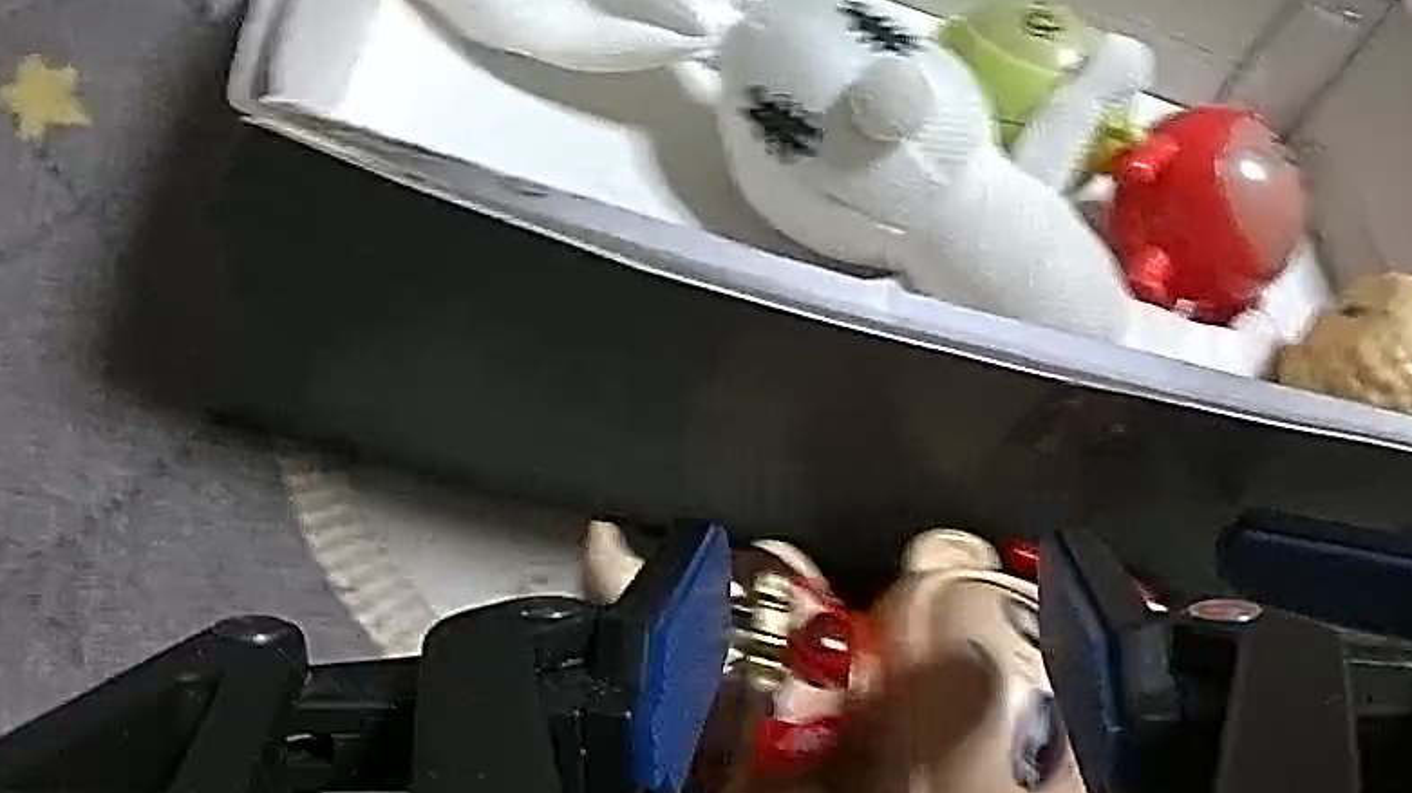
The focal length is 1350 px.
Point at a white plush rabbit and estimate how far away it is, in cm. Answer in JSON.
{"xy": [856, 136], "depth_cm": 26.0}
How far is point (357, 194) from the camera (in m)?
0.17
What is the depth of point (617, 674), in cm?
10.1
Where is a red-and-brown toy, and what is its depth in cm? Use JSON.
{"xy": [1206, 192], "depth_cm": 29.7}
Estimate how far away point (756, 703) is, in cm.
16.6
